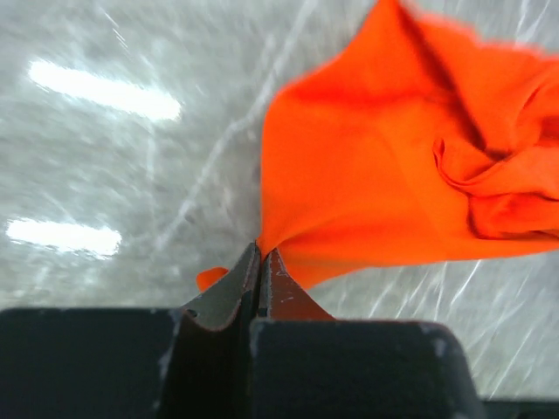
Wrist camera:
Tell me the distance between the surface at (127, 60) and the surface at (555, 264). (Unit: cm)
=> approximately 48.5 cm
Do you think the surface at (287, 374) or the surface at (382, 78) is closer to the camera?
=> the surface at (287, 374)
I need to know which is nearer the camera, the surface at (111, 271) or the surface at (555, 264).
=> the surface at (111, 271)
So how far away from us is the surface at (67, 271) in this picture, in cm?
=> approximately 23.7 cm
